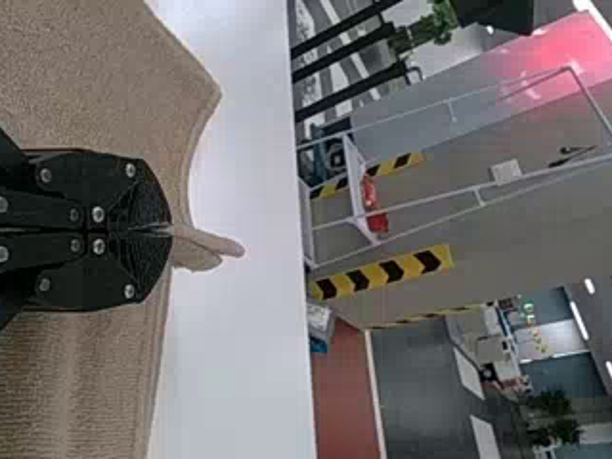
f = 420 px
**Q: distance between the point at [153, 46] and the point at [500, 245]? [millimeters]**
1938 millimeters

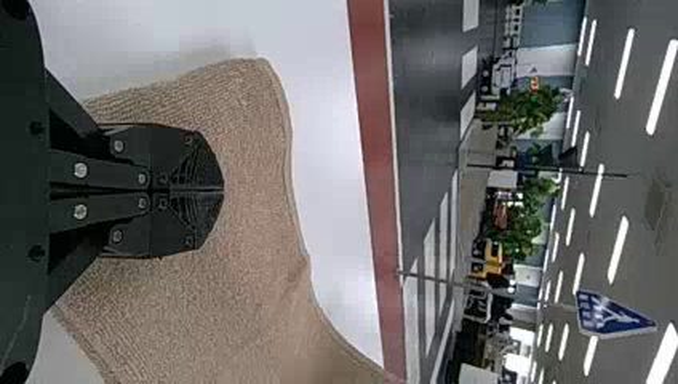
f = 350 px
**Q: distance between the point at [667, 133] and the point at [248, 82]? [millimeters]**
6099 millimeters

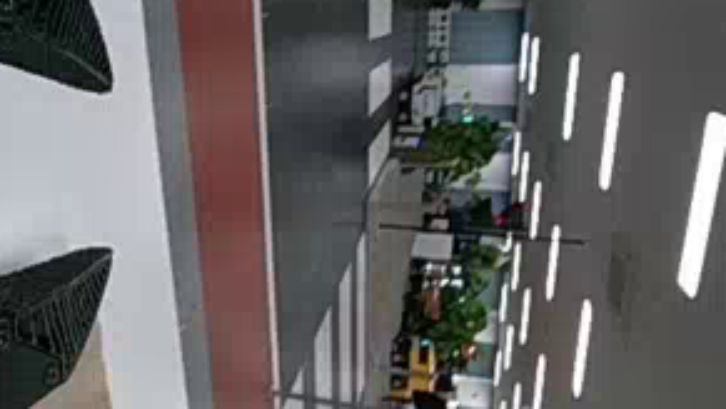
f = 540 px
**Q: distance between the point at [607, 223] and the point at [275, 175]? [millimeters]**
4248 millimeters

